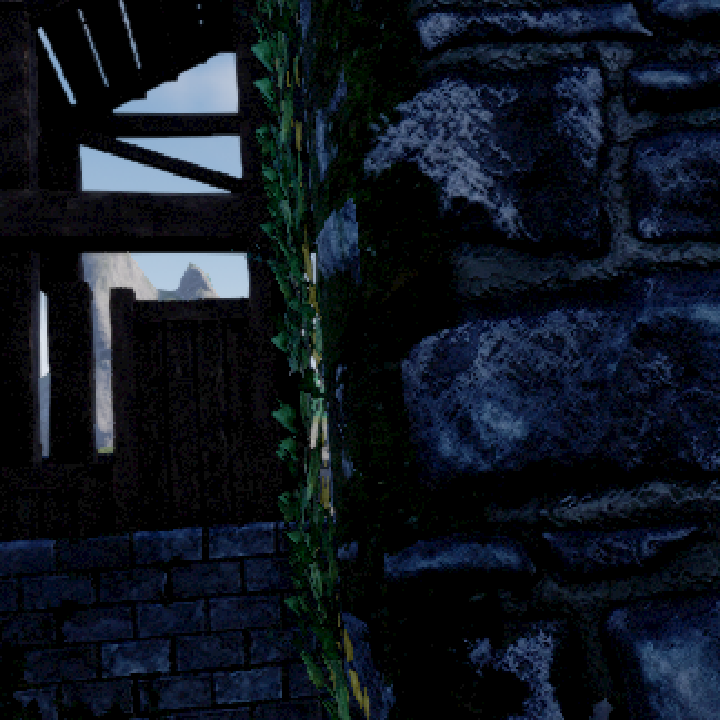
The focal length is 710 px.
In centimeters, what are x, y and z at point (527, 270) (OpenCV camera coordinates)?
(45, -23, 194)

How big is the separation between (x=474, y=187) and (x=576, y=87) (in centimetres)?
42

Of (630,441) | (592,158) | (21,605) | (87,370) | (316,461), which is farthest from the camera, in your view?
(87,370)

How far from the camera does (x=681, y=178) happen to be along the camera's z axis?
203 centimetres

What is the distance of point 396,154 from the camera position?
209 centimetres

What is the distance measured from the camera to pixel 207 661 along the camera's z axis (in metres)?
3.55

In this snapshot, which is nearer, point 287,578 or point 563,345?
point 563,345

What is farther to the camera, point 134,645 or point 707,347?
point 134,645

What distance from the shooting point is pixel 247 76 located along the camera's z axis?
6151 millimetres

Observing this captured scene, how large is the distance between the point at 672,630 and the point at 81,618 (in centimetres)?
295

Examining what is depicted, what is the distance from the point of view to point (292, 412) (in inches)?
113

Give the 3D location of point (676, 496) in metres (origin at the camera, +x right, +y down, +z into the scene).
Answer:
(0.81, 0.36, 1.81)

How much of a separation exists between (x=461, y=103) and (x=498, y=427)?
910 millimetres

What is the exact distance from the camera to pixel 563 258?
196cm

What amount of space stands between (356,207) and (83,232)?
13.2 ft

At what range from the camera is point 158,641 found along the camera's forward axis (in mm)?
3551

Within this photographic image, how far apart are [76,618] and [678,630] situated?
9.75ft

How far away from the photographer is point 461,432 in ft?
6.08

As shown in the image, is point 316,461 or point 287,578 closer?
point 316,461

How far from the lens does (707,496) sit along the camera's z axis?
181cm

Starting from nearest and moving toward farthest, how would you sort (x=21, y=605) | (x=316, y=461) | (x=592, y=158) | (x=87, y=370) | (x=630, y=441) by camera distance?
(x=630, y=441) < (x=592, y=158) < (x=316, y=461) < (x=21, y=605) < (x=87, y=370)

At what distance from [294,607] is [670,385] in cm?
190

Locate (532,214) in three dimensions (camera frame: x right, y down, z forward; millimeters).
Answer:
(462, -380, 1984)
